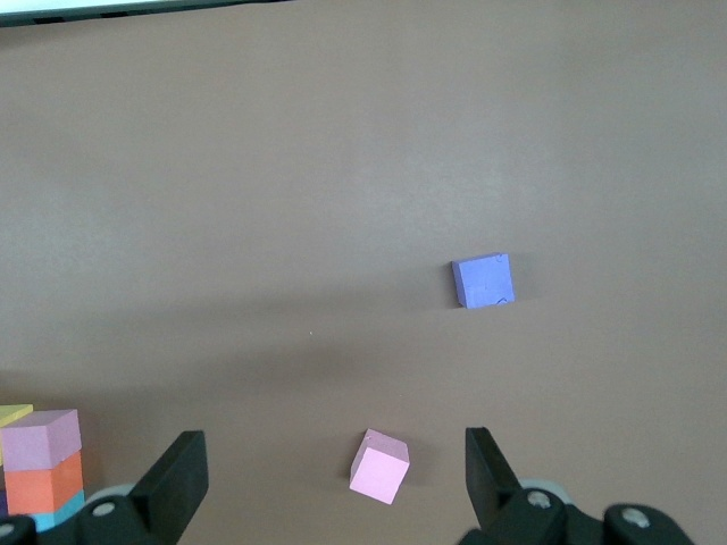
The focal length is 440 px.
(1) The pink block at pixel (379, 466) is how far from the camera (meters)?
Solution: 0.560 m
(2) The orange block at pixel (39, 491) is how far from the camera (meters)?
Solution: 0.577 m
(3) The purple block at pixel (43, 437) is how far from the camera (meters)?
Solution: 0.572 m
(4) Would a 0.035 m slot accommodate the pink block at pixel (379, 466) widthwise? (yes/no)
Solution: No
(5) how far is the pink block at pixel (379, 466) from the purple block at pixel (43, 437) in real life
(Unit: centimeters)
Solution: 44.3 cm
